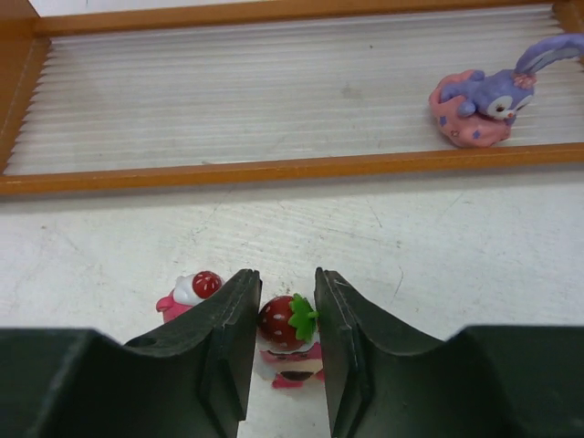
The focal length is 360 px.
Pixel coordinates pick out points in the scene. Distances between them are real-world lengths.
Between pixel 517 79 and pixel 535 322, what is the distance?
0.467 ft

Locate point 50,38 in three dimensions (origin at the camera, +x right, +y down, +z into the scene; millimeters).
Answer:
(-221, -165, 327)

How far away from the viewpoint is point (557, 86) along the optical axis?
287 millimetres

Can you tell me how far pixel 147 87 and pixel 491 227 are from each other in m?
0.291

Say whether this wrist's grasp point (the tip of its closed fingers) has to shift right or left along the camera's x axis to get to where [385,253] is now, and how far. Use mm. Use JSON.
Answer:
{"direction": "right", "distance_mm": 64}

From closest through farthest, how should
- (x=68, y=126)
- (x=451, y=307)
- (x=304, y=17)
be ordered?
(x=451, y=307) < (x=68, y=126) < (x=304, y=17)

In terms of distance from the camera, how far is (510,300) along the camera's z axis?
0.213 meters

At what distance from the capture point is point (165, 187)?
26.0cm

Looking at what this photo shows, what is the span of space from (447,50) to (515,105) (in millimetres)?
116

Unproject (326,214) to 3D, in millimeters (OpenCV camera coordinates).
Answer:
(25, -2, 244)

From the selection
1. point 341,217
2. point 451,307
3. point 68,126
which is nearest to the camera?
point 451,307

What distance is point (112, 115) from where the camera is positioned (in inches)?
11.61

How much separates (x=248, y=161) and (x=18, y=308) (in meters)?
0.178

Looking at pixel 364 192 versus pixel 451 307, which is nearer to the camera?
pixel 451 307

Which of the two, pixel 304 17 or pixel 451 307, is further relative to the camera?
pixel 304 17

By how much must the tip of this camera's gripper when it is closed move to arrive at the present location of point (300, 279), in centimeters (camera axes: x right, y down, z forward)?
(1.0, 2.0, 7.6)

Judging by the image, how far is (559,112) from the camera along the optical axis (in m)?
0.274

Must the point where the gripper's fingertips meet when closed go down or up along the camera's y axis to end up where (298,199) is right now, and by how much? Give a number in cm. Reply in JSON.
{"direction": "up", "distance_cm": 3.2}

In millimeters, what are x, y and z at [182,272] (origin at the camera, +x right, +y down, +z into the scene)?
(-69, 35, 231)

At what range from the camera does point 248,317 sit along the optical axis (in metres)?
0.090

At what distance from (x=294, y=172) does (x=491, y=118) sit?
0.135 metres

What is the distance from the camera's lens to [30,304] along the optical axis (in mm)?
226

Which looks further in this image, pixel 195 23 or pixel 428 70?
pixel 195 23

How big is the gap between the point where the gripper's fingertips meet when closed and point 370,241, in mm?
101

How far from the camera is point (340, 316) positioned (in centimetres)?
9.4

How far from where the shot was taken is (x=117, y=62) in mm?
322

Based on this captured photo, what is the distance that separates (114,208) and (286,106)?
152 mm
